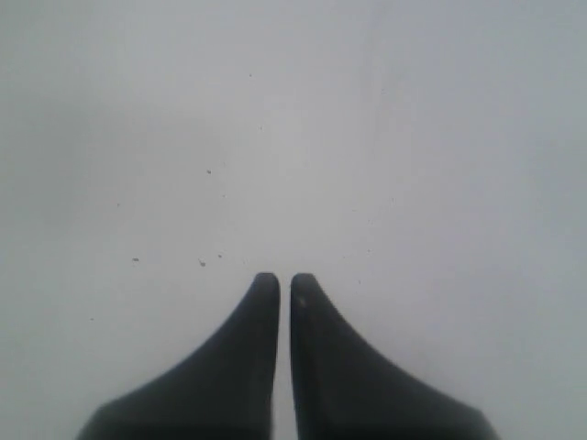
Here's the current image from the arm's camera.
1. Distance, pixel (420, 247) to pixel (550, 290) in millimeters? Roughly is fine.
207
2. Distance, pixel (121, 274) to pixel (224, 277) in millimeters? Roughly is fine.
141
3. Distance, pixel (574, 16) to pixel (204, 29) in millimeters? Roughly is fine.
501
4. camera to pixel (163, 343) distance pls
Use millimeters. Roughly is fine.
643
